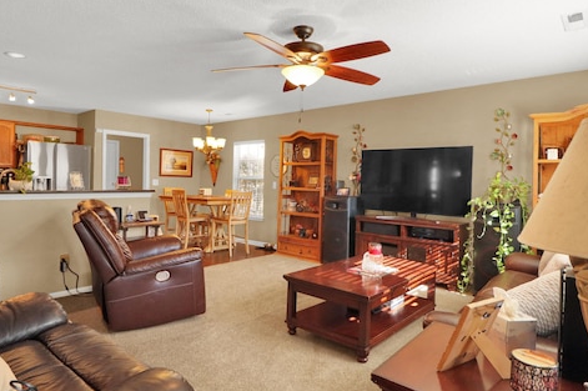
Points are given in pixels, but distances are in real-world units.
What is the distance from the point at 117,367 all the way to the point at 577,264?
5.57 ft

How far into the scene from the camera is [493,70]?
12.8 ft

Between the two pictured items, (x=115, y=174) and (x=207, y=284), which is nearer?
(x=207, y=284)

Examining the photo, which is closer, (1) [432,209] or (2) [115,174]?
(1) [432,209]

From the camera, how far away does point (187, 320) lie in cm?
325

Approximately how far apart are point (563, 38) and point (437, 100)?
6.03 ft

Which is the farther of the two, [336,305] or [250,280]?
[250,280]

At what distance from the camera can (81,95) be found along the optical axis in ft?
18.0

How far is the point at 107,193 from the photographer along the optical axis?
4250 millimetres

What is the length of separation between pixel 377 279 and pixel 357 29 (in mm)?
1989

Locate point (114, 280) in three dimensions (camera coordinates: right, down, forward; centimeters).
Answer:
(-140, 66, 287)

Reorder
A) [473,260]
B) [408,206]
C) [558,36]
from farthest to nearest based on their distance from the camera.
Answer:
[408,206] > [473,260] > [558,36]

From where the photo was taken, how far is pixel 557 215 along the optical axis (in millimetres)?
767

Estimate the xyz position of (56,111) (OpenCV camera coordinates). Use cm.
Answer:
(-435, -153, 678)

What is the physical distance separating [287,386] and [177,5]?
2647mm

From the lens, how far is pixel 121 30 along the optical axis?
10.1 ft

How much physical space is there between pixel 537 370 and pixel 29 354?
2025mm

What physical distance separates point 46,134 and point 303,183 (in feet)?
15.9

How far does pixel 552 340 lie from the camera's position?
4.55 ft

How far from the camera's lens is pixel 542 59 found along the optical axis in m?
3.52

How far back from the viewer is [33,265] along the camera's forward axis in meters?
3.65

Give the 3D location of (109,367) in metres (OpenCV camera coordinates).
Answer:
(-0.79, 0.74, 1.57)

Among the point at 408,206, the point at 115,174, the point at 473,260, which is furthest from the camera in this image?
the point at 115,174
